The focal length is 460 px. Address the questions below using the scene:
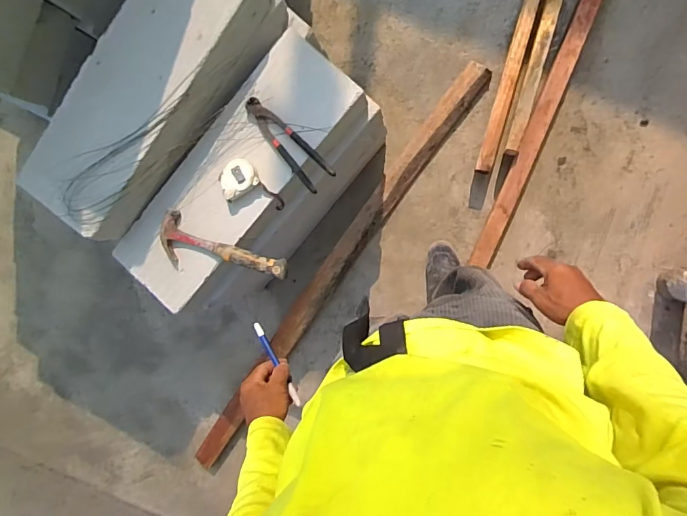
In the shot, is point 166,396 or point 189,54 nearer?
point 189,54

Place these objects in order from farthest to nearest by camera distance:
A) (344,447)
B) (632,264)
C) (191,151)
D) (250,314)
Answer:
(250,314)
(632,264)
(191,151)
(344,447)

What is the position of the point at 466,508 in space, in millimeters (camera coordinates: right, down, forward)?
(61, 124, 227)

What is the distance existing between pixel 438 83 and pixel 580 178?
1.622ft

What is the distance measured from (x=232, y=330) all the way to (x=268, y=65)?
96.1 centimetres

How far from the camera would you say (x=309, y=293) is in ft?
4.651

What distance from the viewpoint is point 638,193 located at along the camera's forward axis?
4.174 feet

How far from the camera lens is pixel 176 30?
2.841 ft

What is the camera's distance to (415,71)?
4.530 feet

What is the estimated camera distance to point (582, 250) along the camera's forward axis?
51.08 inches

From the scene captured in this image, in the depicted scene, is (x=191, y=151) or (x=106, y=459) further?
(x=106, y=459)

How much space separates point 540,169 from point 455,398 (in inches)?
45.52

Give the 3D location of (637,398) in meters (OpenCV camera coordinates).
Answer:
(0.262, 0.125, 0.411)

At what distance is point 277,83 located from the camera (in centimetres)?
92.1

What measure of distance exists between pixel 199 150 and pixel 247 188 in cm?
14.6

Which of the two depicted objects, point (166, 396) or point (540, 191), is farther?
point (166, 396)

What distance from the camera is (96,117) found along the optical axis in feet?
2.890

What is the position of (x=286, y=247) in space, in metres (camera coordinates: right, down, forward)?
(-0.146, -0.027, 1.188)

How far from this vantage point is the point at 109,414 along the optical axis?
1.674 metres

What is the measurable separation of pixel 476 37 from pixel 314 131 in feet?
2.421

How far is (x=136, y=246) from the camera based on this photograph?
1002mm

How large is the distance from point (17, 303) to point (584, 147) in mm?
2091

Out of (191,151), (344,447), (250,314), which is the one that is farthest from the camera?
(250,314)
